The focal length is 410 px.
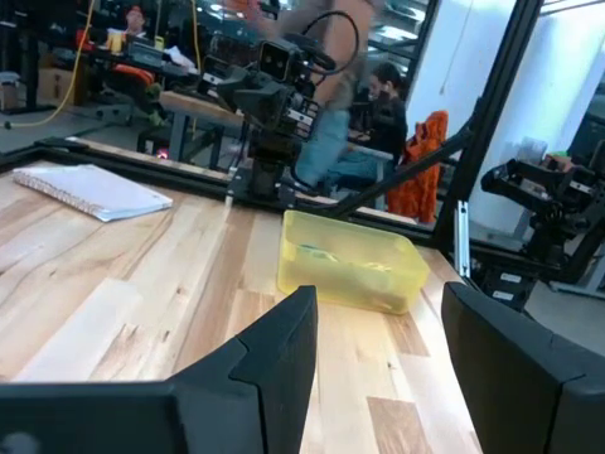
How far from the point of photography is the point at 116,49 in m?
3.868

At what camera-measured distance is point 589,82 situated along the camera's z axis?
12.135ft

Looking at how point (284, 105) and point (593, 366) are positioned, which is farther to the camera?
point (284, 105)

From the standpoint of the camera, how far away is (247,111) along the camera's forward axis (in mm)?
523

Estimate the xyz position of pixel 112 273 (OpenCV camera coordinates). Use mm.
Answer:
(-200, 49, 452)

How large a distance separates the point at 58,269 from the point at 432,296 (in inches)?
18.31

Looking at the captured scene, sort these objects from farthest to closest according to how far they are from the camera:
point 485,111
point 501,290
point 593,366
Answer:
point 501,290, point 485,111, point 593,366

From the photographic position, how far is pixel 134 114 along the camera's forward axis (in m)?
4.564

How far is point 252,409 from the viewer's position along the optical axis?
54 mm

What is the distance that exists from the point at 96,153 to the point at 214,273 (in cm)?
41.9

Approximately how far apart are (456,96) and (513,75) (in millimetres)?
4025

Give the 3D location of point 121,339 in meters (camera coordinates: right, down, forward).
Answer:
(-0.152, 0.096, 0.360)

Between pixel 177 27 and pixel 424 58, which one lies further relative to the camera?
pixel 424 58

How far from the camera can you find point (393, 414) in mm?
345

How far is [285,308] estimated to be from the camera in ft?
0.293

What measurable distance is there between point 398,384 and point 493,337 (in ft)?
1.122

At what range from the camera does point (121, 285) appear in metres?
0.433

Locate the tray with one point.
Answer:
(351, 257)
